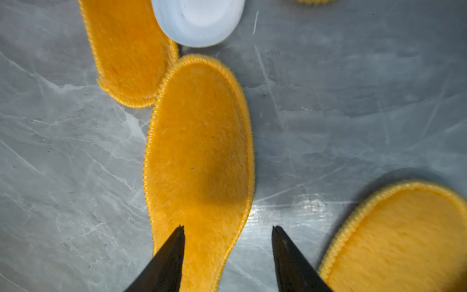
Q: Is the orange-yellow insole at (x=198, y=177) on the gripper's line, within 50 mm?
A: Yes.
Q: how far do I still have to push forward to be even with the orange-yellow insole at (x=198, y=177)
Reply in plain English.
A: 30 mm forward.
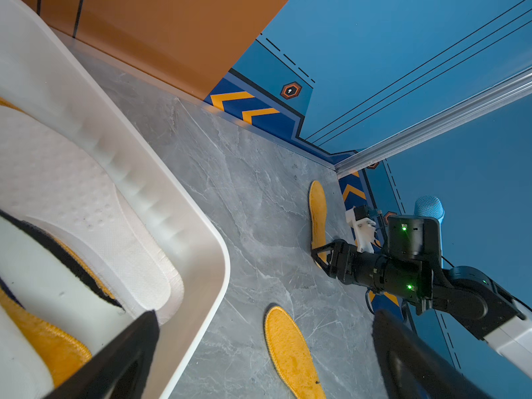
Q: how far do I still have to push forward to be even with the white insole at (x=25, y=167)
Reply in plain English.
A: 120 mm forward.
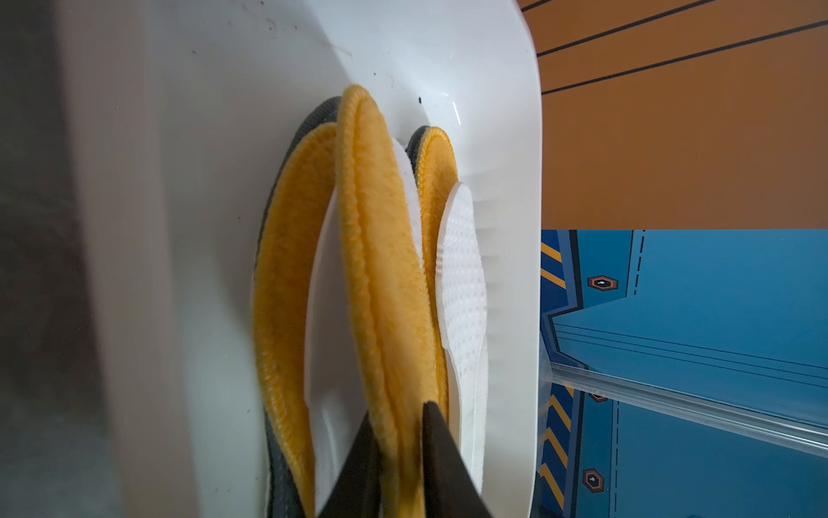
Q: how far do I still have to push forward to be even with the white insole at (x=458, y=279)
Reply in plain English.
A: 92 mm forward.
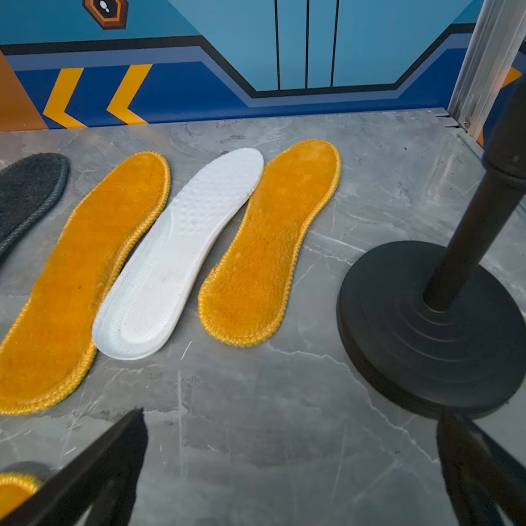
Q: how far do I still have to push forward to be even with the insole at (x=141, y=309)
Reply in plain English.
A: 103 mm forward.
